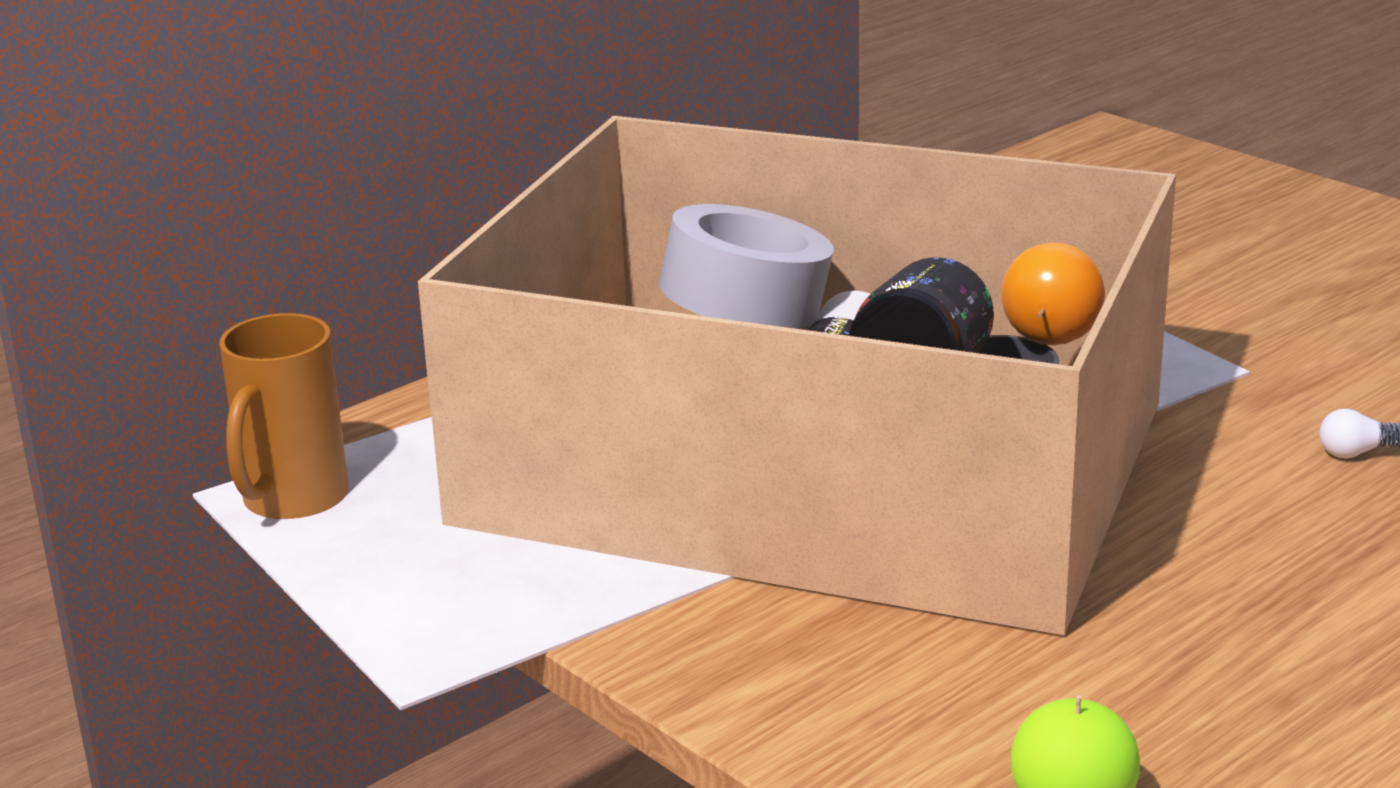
distance from camera to the mug at (283, 416) - 1.34 meters
range the mug at (283, 416) to the bulb at (1356, 433) - 0.69 meters
point (854, 299) depth value - 1.47 meters
